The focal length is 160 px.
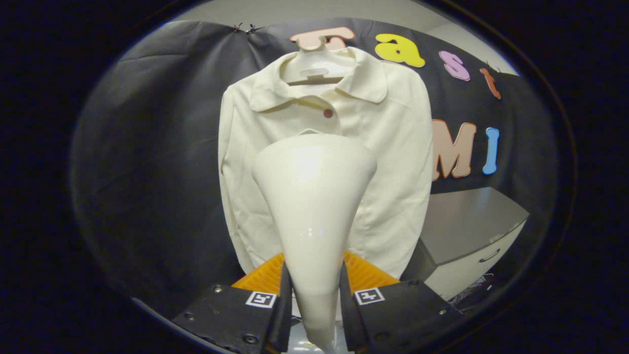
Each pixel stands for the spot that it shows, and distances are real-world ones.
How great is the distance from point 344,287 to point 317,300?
0.117 feet

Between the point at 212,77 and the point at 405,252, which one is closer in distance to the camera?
the point at 405,252

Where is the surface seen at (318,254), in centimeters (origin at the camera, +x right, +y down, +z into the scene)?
(0.2, 5.6, 9.3)

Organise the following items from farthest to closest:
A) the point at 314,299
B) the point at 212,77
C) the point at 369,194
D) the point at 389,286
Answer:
the point at 212,77, the point at 369,194, the point at 314,299, the point at 389,286

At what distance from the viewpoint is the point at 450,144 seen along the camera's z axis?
1.637ft

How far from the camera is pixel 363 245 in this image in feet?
0.71

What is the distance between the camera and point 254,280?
3.12 inches

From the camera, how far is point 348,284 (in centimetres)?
7.5

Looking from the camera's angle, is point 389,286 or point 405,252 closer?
point 389,286

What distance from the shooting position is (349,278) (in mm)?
83

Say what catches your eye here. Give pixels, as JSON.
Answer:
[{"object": "grey cabinet", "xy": [469, 231]}, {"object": "small dark button", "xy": [328, 113]}, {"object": "garment steamer", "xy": [312, 205]}, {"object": "hanger", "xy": [315, 68]}, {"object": "shirt", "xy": [394, 160]}]

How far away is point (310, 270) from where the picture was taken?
0.297ft

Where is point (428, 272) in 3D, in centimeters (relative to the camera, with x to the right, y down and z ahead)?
(22.7, 21.8, 20.7)

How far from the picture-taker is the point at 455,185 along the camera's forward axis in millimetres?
551

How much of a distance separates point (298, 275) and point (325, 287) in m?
0.02

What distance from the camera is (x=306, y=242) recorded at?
0.10 meters

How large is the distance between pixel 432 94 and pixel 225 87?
0.76 meters

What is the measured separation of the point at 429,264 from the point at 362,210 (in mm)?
215
